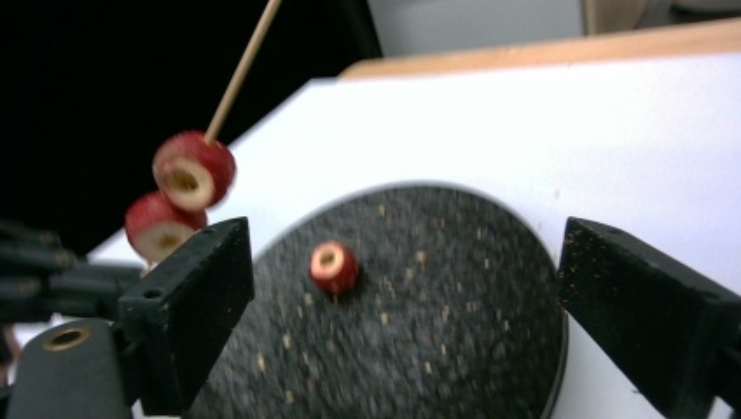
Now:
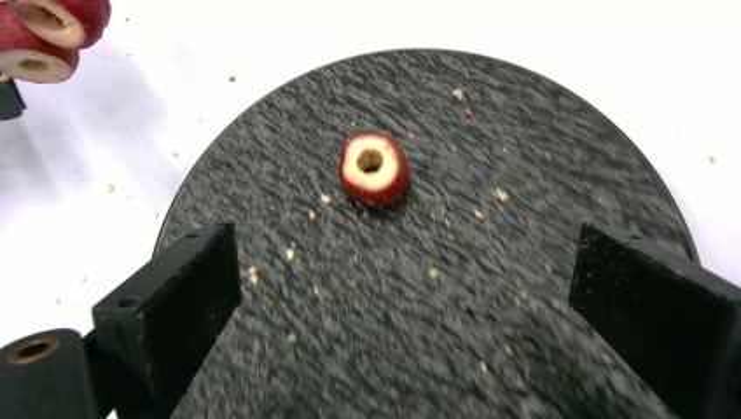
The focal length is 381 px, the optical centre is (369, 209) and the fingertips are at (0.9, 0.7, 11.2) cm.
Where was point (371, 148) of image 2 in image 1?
[327, 251]
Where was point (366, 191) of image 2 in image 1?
[327, 279]
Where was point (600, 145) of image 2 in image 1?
[470, 207]
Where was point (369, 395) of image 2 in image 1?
out of view
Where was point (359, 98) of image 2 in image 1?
[323, 233]
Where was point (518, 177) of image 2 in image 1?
[429, 242]
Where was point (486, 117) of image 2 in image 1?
[402, 218]
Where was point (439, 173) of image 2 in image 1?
[381, 262]
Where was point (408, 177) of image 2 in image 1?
[355, 264]
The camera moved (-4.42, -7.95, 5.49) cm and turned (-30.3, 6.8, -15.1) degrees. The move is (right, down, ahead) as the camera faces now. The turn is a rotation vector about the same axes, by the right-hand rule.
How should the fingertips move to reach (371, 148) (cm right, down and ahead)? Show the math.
In image 1: (327, 251)
Lens distortion: small
With the camera's turn undone = (327, 251) rotated by (30.3, -6.8, 15.1) degrees = (292, 19)
Parallax in y = 19 - 148 = -129 px
Pixels from centre = 19 - 209 = -190 px
Depth = (focal length * move down - pixels from centre * move ahead) / parallax = (381 * (-7.95) - (-190) * 5.49) / (-129) = (-3028.95 - (-1043.1)) / (-129) = -1985.85 / (-129) = 15.4 cm
Right of the camera = (x - centre x) * depth / focal length = (371 - 369) * 15.4 / 381 = 0.1 cm
Down from the camera = (y - centre y) * depth / focal length = (148 - 209) * 15.4 / 381 = -2.5 cm
Offset = (right, down, depth) - fingertips = (0.1, -2.5, 15.4) - (0.9, 0.7, 11.2) = (-0.8, -3.2, 4.2) cm
Would the fingertips close on that exact spot? no
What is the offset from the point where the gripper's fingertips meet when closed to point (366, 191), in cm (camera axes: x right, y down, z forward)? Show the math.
In image 1: (327, 279)
Lens distortion: small
With the camera's turn undone = (327, 279) rotated by (30.3, -6.8, 15.1) degrees = (286, 51)
Parallax in y = 51 - 191 = -140 px
Pixels from centre = 51 - 209 = -158 px
Depth = (focal length * move down - pixels from centre * move ahead) / parallax = (381 * (-7.95) - (-158) * 5.49) / (-140) = (-3028.95 - (-867.42)) / (-140) = -2161.53 / (-140) = 15.4 cm
Right of the camera = (x - centre x) * depth / focal length = (366 - 369) * 15.4 / 381 = -0.1 cm
Down from the camera = (y - centre y) * depth / focal length = (191 - 209) * 15.4 / 381 = -0.7 cm
Offset = (right, down, depth) - fingertips = (-0.1, -0.7, 15.4) - (0.9, 0.7, 11.2) = (-1.0, -1.4, 4.2) cm
Would the fingertips close on that exact spot? no
